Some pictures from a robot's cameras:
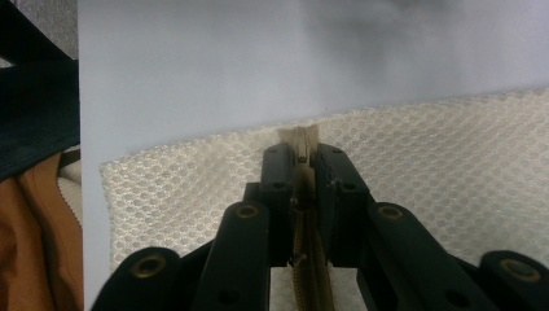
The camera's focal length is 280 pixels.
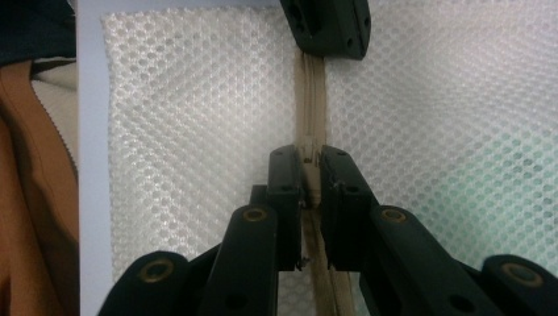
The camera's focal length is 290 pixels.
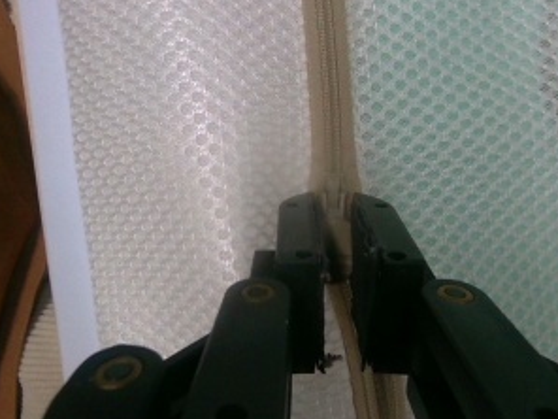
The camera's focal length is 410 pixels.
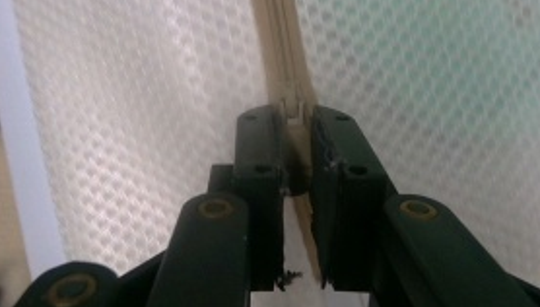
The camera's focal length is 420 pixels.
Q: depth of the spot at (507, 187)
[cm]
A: 13.9 centimetres
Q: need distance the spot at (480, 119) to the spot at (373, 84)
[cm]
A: 3.6 centimetres
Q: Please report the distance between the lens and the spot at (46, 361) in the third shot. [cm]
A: 19.0 centimetres
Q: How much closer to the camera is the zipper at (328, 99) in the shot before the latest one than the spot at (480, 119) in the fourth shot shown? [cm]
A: 2.9 centimetres
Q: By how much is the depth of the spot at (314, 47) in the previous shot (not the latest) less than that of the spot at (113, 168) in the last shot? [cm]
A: 2.5 centimetres
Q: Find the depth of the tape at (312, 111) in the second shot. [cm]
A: 10.5 centimetres
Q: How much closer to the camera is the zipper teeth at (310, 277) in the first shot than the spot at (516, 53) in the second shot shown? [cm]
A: 3.6 centimetres
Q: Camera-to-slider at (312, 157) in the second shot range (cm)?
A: 10.0 centimetres
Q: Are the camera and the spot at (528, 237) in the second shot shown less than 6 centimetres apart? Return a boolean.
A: False
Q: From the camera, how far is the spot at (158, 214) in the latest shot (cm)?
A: 12.5 centimetres
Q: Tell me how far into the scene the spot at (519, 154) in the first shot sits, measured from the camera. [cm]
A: 10.8 centimetres
